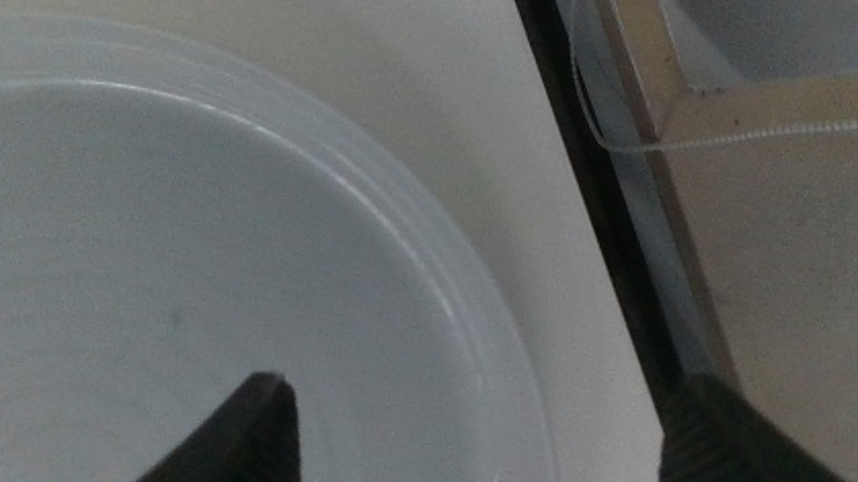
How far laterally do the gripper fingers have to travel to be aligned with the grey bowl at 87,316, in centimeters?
left by 7.3 centimeters
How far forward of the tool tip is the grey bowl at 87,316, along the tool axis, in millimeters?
59 millimeters
